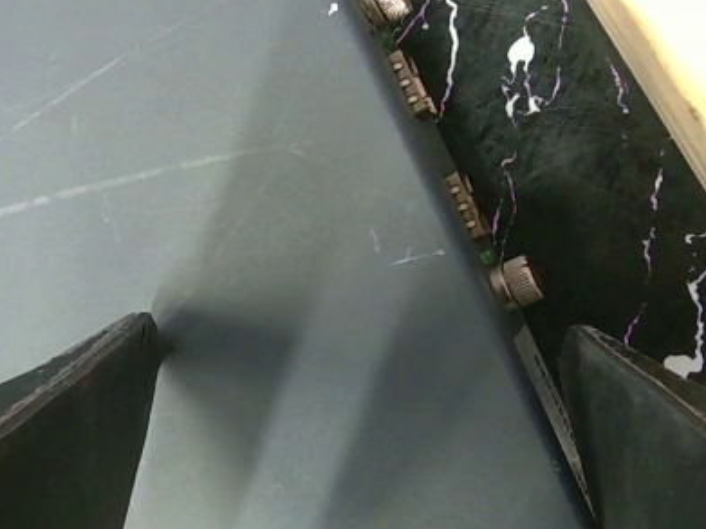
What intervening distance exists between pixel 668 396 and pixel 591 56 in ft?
0.291

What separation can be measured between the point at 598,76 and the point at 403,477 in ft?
0.320

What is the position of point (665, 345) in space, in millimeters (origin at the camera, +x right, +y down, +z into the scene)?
(70, 18, 157)

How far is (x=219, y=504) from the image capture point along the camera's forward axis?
15.2cm

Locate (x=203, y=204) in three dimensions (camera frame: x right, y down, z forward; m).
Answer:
(-0.031, -0.012, 0.147)

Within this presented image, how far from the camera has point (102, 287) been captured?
0.520ft

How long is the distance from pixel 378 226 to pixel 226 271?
0.113 ft

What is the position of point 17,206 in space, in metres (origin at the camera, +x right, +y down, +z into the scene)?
(-0.078, -0.014, 0.165)

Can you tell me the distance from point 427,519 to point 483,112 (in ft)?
0.302

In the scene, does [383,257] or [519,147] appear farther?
[519,147]

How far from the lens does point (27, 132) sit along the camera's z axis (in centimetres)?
16.2

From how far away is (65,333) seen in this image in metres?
0.163

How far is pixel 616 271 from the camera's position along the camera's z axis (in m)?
0.160

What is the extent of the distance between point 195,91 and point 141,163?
2.0cm

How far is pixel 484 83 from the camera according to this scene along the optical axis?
0.166 m

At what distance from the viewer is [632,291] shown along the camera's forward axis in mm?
159

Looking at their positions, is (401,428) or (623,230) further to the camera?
(623,230)

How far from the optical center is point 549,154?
0.163m

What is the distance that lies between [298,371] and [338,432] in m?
0.014

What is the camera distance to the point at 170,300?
0.152 metres

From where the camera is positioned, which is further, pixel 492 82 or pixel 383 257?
pixel 492 82
